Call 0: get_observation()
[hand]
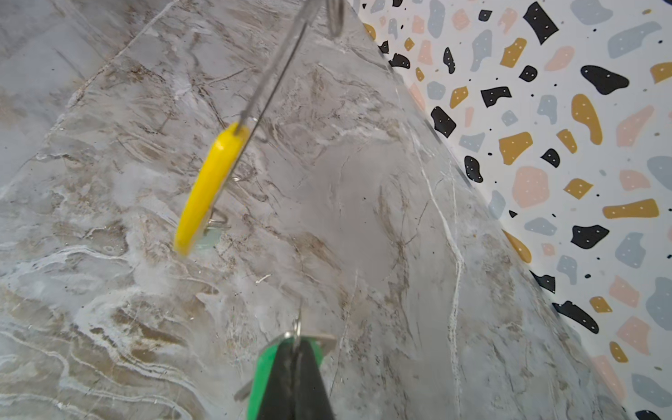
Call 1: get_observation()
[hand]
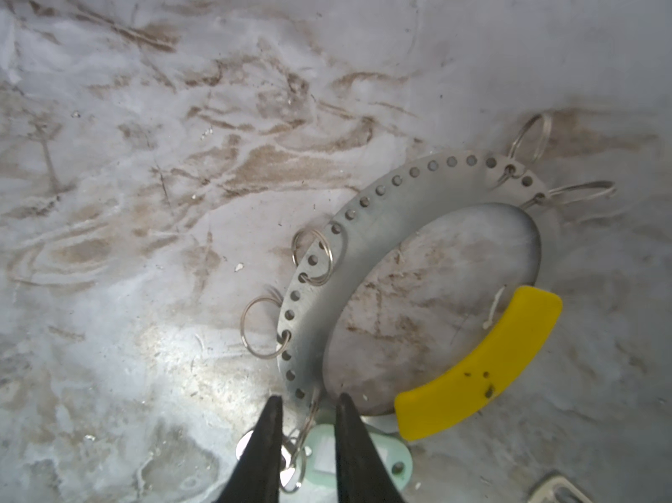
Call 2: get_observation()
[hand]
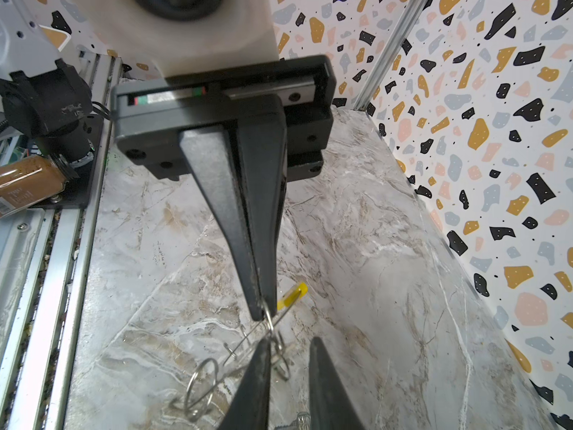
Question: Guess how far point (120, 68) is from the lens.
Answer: 57.8 centimetres.

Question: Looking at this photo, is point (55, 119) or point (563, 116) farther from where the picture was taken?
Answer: Point (563, 116).

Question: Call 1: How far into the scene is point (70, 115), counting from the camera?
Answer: 12.1 centimetres.

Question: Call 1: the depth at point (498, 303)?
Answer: 12.7 centimetres.

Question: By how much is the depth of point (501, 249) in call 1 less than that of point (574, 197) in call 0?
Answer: 36.4 centimetres.

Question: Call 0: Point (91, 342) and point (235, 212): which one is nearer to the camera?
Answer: Point (91, 342).

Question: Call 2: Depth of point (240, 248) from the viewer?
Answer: 10.1 centimetres.

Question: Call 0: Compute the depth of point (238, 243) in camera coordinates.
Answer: 32.4 centimetres.

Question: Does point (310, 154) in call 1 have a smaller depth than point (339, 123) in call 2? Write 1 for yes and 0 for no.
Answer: 1

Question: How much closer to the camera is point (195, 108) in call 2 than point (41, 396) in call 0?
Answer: 10.4 centimetres.

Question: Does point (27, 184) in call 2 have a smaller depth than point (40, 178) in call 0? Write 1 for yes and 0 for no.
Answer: 0

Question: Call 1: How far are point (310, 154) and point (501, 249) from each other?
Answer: 9.1 centimetres.

